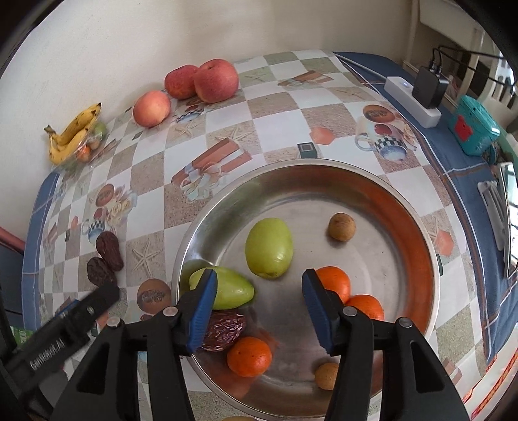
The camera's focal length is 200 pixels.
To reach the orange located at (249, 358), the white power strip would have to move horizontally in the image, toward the left.
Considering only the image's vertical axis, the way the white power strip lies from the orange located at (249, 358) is up.
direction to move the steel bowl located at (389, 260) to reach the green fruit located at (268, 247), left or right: left
